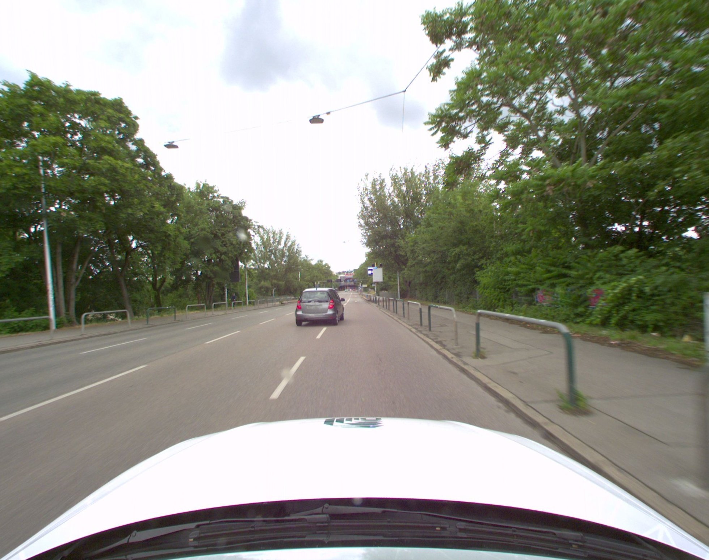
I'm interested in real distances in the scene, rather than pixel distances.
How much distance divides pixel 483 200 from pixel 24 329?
20856mm

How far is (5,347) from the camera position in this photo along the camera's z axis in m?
11.0

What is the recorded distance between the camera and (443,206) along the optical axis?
23108 millimetres

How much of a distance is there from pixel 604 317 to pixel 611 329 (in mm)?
717

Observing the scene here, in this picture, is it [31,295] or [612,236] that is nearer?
[612,236]

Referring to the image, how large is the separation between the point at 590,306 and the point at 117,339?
16280mm

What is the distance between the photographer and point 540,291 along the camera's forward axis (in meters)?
13.7

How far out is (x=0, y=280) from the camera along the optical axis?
1817cm

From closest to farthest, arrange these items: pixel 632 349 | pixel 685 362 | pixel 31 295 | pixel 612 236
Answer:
pixel 685 362 < pixel 632 349 < pixel 612 236 < pixel 31 295

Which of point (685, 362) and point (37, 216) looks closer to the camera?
point (685, 362)

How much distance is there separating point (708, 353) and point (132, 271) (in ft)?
110

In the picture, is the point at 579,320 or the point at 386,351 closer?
the point at 386,351

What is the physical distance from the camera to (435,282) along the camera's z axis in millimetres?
31174

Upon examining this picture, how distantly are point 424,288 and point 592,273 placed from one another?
1047 inches

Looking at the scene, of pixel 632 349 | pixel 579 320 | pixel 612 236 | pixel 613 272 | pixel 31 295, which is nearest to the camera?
pixel 632 349

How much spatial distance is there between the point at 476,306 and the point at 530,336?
12260mm

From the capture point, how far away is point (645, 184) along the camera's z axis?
12.3m

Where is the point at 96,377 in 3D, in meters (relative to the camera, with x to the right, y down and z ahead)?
(-4.65, 1.73, 6.23)

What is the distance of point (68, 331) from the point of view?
52.1ft

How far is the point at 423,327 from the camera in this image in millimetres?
12487

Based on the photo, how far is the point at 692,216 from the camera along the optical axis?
11284 mm

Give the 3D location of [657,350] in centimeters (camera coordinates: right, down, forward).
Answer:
(577, 133, 678)

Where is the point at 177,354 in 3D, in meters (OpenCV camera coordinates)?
(-4.24, 1.77, 8.33)
